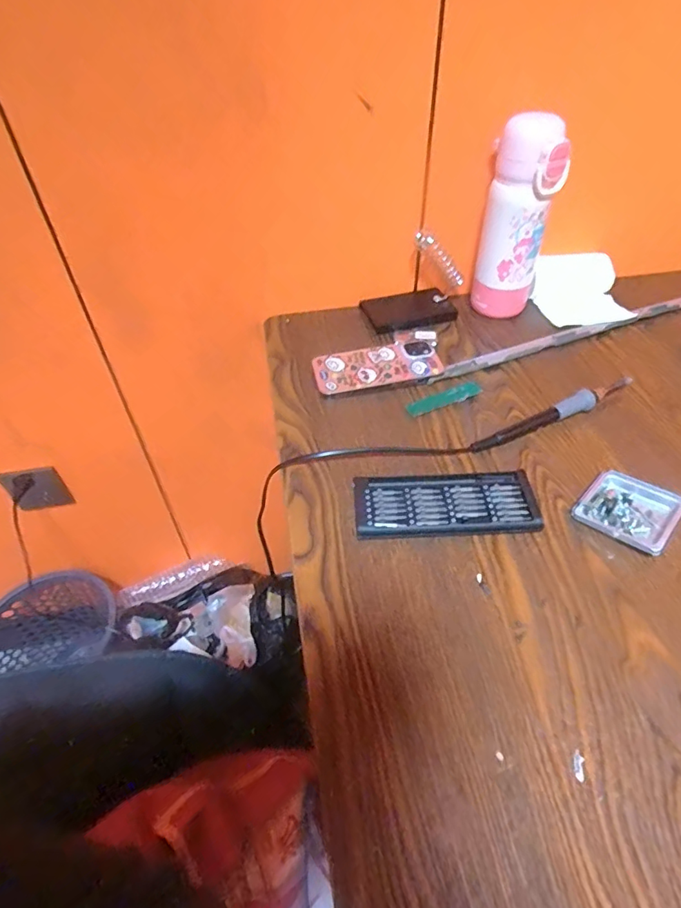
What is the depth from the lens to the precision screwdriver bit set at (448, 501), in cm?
43.7
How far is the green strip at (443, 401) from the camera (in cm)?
54.0
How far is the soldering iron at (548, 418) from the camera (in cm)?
50.8
